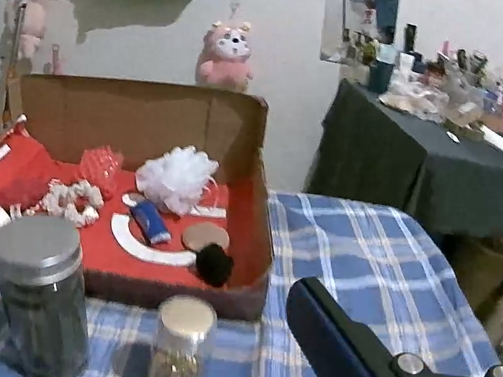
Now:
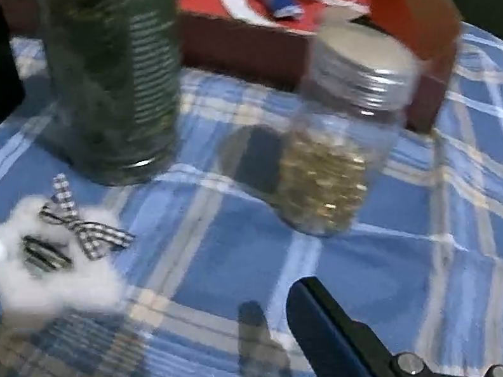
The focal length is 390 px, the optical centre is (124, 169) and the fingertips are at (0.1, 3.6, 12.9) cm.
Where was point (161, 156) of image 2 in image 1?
[79, 368]
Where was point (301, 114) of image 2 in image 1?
[159, 338]
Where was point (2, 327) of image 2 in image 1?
out of view
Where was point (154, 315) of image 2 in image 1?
out of view
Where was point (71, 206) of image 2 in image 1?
out of view
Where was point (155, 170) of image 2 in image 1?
[76, 375]
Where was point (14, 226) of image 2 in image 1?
out of view
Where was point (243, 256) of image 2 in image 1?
out of view
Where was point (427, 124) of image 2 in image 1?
[255, 316]
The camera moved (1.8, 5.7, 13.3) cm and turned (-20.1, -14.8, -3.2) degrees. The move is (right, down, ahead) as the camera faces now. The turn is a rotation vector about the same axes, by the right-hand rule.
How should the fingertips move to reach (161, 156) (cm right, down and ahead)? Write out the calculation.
In image 1: (79, 368)
Lens distortion: too large to triangulate
Estimated depth ≈ 17.4 cm
Right of the camera = (x - centre x) × depth / focal length = (161 - 124) × 17.4 / 390 = 1.7 cm
Down from the camera = (y - centre y) × depth / focal length = (156 - 169) × 17.4 / 390 = -0.6 cm
From the fingertips = (right, down, depth) - fingertips = (1.7, -0.6, 17.4) - (0.1, 3.6, 12.9) = (1.6, -4.2, 4.5) cm
Between the fingers? no
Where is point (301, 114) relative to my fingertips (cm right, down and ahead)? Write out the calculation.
In image 1: (159, 338)
Lens distortion: too large to triangulate
Estimated depth ≈ 13.2 cm
Right of the camera ≈ 6.5 cm
Down from the camera ≈ -2.0 cm
From the fingertips = (right, down, depth) - fingertips = (6.5, -2.0, 13.2) - (0.1, 3.6, 12.9) = (6.4, -5.6, 0.3) cm
Between the fingers? no
